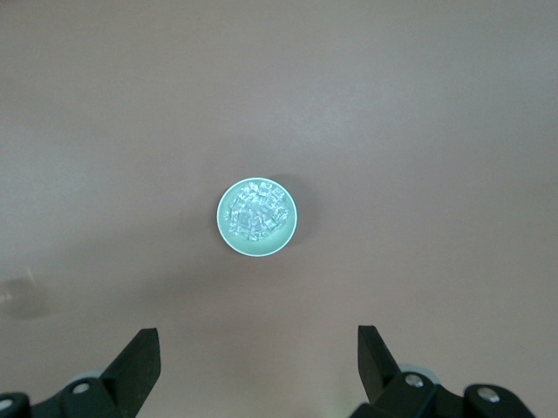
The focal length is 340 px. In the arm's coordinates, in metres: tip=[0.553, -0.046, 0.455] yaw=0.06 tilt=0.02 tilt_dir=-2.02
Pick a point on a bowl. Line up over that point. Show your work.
Bowl: pixel (258, 218)
Going straight down, the gripper lands at: (274, 211)
Error right in the image ~ -0.029 m
Error up in the image ~ -0.011 m
Image right, in the arm's axes = (cos(yaw), sin(yaw)) = (cos(0.06), sin(0.06)) = (0.998, 0.060)
Image up, in the arm's axes = (-sin(yaw), cos(yaw)) = (-0.060, 0.998)
Move = error right * image right + error up * image up = -0.029 * (0.998, 0.060) + (-0.011) * (-0.060, 0.998) = (-0.028, -0.013) m
Target = tip + move = (0.553, -0.046) + (-0.028, -0.013) = (0.525, -0.059) m
Length of the move = sqrt((-0.028)**2 + (-0.013)**2) = 0.031 m
Lined up before the move (within 0.02 m)? 0.031 >= 0.02, so no
